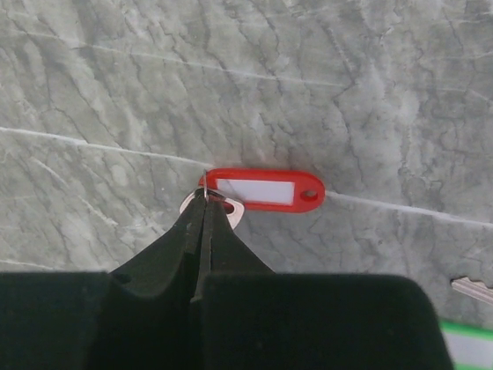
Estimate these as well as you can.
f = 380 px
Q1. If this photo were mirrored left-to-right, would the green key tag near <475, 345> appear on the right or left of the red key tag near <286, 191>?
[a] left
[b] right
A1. a

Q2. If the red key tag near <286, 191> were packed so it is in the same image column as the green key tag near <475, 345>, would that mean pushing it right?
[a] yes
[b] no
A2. a

